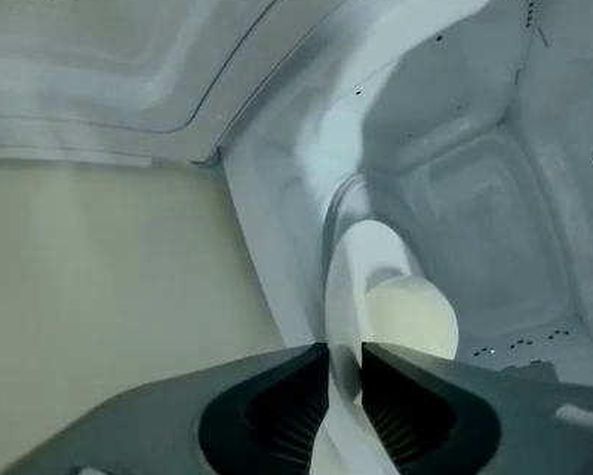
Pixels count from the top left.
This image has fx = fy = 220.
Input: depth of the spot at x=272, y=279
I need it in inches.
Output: Roughly 5.1 in.
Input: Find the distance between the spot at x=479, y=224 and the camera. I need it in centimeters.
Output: Roughly 23.8 cm.
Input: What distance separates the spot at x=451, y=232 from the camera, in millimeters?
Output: Roughly 265 mm.
